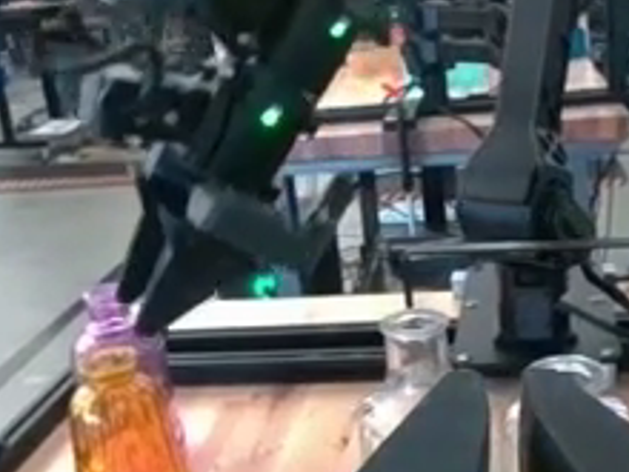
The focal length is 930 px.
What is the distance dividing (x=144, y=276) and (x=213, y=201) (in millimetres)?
122

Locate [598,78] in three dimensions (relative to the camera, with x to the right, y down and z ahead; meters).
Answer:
(0.587, -0.324, 1.856)

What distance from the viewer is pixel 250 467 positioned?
0.637m

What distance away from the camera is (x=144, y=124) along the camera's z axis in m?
0.476

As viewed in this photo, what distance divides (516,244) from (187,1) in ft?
1.050

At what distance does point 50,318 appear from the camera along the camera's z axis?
3747 millimetres

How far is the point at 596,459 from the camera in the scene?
78 mm

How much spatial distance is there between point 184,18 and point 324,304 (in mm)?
477

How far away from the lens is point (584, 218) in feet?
2.284

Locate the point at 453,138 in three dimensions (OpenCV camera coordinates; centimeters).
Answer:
(27.3, -18.8, 178.5)

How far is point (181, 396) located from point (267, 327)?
0.108 m

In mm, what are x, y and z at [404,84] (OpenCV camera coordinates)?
(213, -349, 2136)

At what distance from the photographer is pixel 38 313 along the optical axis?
3834 mm

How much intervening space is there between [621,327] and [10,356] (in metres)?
3.068

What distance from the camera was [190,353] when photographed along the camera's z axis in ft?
2.712

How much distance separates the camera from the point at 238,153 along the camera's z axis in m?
0.496

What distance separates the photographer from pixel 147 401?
56.7 centimetres

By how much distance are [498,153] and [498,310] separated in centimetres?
15.5
